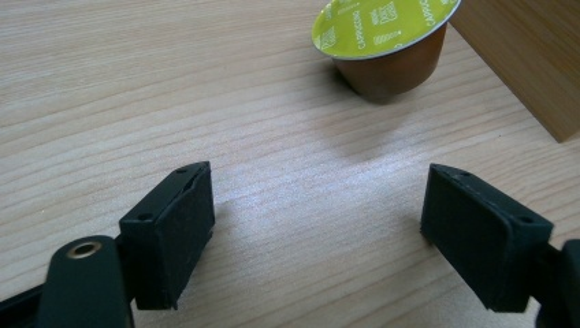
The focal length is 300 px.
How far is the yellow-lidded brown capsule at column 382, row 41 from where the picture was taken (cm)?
9.8 cm.
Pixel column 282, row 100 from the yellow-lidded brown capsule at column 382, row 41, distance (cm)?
It's about 5.1 cm.
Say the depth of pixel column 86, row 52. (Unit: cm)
14.7 cm.
